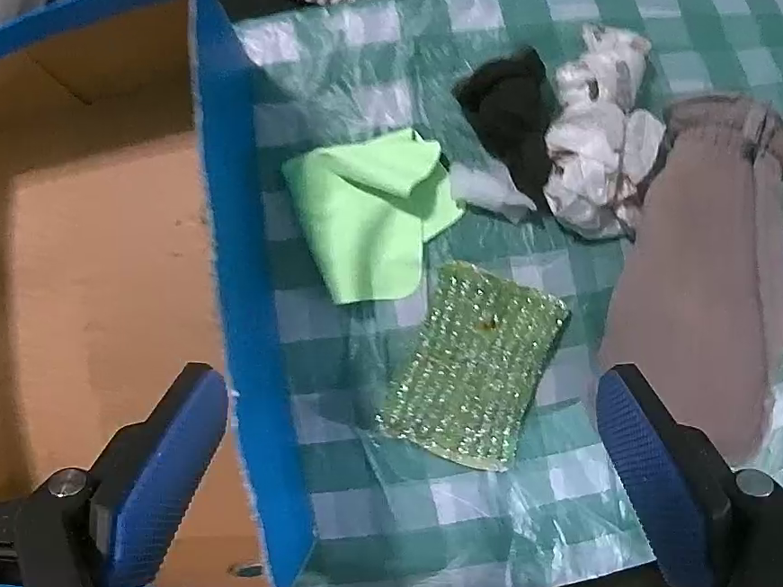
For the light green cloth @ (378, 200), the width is 8.8 cm.
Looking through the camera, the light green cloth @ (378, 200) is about 32.0 cm away.
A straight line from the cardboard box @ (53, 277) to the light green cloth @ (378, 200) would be 22.8 cm long.
